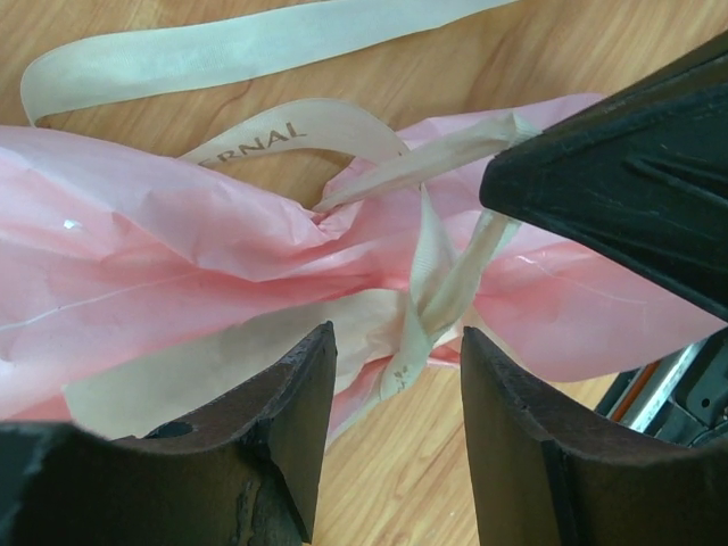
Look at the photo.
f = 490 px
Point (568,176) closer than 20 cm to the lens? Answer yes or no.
Yes.
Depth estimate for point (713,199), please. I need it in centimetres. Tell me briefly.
About 9.6 cm from the camera.
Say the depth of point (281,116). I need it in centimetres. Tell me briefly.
Looks like 21.0 cm.
